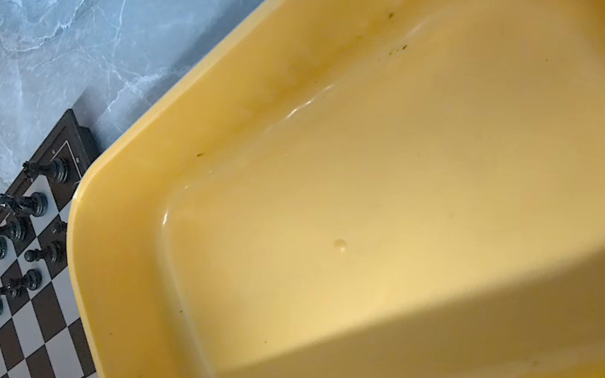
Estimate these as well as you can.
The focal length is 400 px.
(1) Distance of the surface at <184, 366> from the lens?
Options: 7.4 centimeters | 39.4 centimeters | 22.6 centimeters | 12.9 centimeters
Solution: 22.6 centimeters
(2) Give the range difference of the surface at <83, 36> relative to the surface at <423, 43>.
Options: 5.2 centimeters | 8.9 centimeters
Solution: 8.9 centimeters
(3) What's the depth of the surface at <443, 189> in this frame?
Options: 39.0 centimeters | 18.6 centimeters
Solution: 18.6 centimeters
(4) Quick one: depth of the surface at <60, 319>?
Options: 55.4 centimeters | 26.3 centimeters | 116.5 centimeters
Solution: 26.3 centimeters
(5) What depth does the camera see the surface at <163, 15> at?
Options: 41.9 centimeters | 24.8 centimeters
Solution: 24.8 centimeters
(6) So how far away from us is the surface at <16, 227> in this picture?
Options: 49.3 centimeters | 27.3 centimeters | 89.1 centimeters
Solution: 27.3 centimeters
